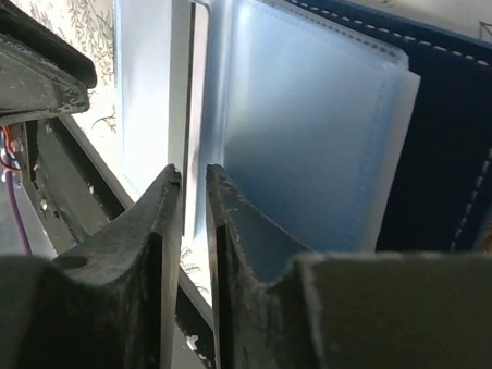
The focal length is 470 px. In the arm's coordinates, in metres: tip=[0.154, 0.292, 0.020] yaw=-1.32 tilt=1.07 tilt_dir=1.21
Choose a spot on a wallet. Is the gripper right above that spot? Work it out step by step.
Wallet: pixel (356, 110)
Where the gripper would land: (232, 161)
Gap right in the image ≈ 0.056 m
Gap up in the image ≈ 0.037 m
Image right, in the arm's axes = (cos(yaw), sin(yaw)) = (cos(-1.32), sin(-1.32)) = (0.248, -0.969)
Image up, in the arm's axes = (-sin(yaw), cos(yaw)) = (0.969, 0.248)
Move = gap right × image right + gap up × image up = 0.056 × (0.248, -0.969) + 0.037 × (0.969, 0.248) = (0.050, -0.045) m
Goal = tip + move = (0.154, 0.292) + (0.050, -0.045) = (0.204, 0.247) m
Length of the move = √(0.050² + (-0.045)²) = 0.067 m
Lined up (within 0.02 m)? 0.067 ≥ 0.02, so no
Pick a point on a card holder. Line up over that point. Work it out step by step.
Card holder: pixel (481, 80)
Where the gripper would land: (232, 161)
Gap right in the image ≈ 0.075 m
Gap up in the image ≈ 0.046 m
Image right, in the arm's axes = (cos(yaw), sin(yaw)) = (cos(-1.32), sin(-1.32)) = (0.248, -0.969)
Image up, in the arm's axes = (-sin(yaw), cos(yaw)) = (0.969, 0.248)
Move = gap right × image right + gap up × image up = 0.075 × (0.248, -0.969) + 0.046 × (0.969, 0.248) = (0.063, -0.061) m
Goal = tip + move = (0.154, 0.292) + (0.063, -0.061) = (0.217, 0.231) m
Length of the move = √(0.063² + (-0.061)²) = 0.088 m
Already lined up (within 0.02 m)? 0.088 ≥ 0.02, so no
